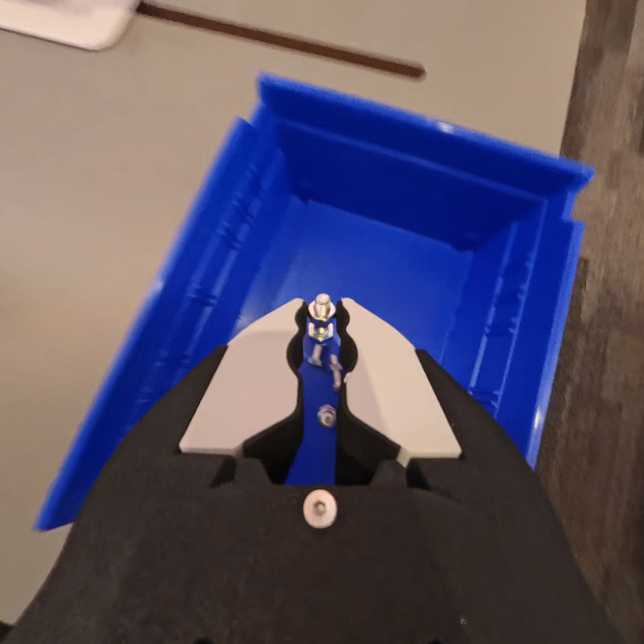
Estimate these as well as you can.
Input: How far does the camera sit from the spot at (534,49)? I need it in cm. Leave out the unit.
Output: 29.6
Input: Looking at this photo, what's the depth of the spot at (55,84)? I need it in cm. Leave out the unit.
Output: 29.5
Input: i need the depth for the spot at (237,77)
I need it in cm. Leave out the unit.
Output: 29.5
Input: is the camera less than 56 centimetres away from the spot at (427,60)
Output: Yes
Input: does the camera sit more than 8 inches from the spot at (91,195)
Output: Yes
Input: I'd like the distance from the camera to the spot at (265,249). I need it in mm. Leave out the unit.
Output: 252
